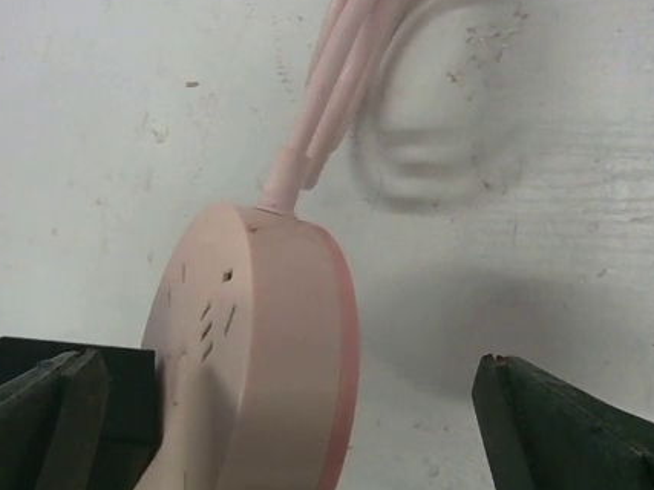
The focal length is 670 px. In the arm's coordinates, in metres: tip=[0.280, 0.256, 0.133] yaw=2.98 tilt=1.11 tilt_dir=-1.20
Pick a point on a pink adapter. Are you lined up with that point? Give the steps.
Pink adapter: pixel (255, 325)
Going straight down, the gripper lands at: (287, 363)
Offset right in the picture ≈ 0.002 m
Offset up in the picture ≈ 0.009 m
Picture right, in the arm's axes = (cos(yaw), sin(yaw)) = (cos(2.98), sin(2.98)) = (-0.987, 0.161)
Picture up, in the arm's axes = (-sin(yaw), cos(yaw)) = (-0.161, -0.987)
Move = offset right * picture right + offset up * picture up = 0.002 * (-0.987, 0.161) + 0.009 * (-0.161, -0.987) = (-0.003, -0.009) m
New position = tip + move = (0.280, 0.256) + (-0.003, -0.009) = (0.277, 0.247) m
Distance to move = sqrt((-0.003)^2 + (-0.009)^2) = 0.009 m
Lined up (within 0.02 m)? 0.009 < 0.02, so yes
